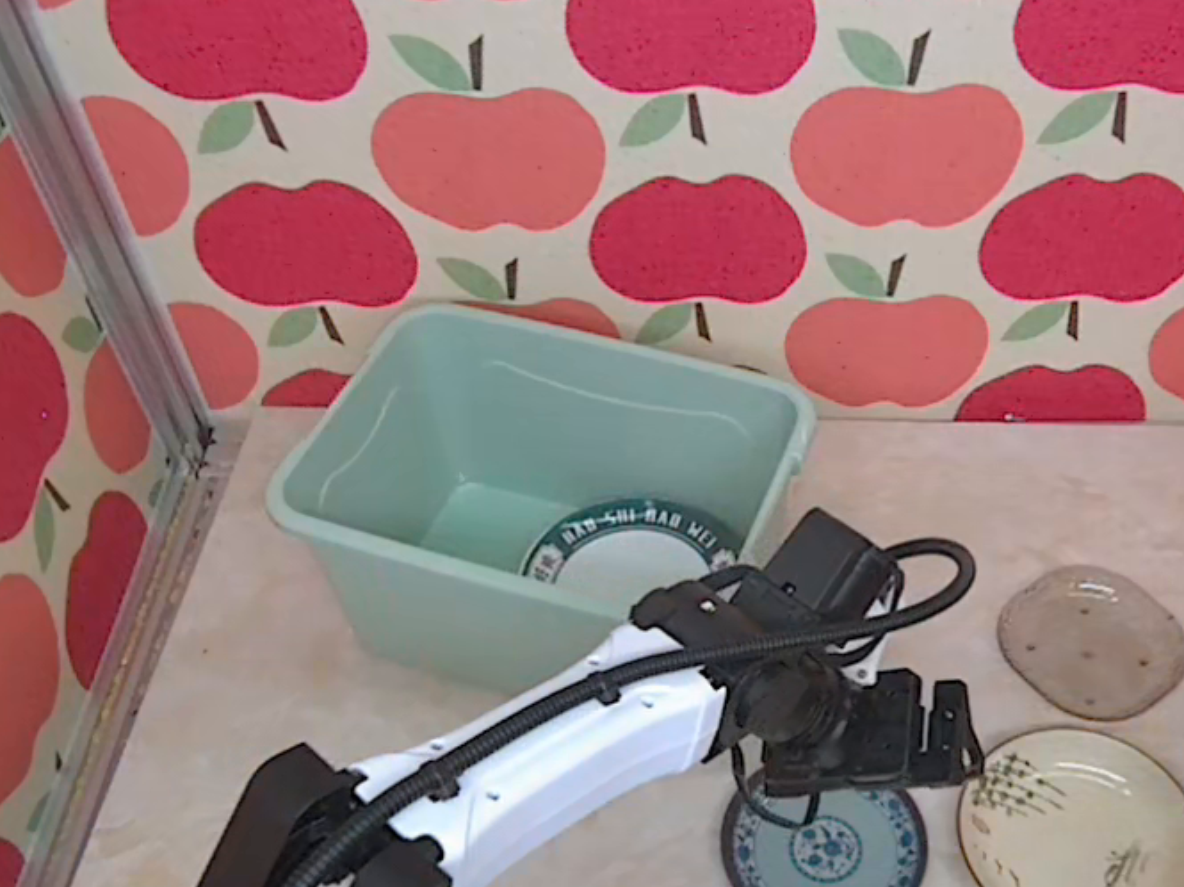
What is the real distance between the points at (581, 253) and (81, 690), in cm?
56.0
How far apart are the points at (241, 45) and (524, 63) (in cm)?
21.2
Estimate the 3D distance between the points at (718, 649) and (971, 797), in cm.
39.6
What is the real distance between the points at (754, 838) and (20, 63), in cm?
78.1
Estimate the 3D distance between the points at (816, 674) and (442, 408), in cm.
48.9
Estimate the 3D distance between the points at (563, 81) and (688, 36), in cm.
10.5
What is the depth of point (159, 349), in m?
1.18
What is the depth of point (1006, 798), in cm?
98.2
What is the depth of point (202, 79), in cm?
99.8
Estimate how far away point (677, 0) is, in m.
0.97
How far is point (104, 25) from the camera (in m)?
0.97
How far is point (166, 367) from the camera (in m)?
1.19
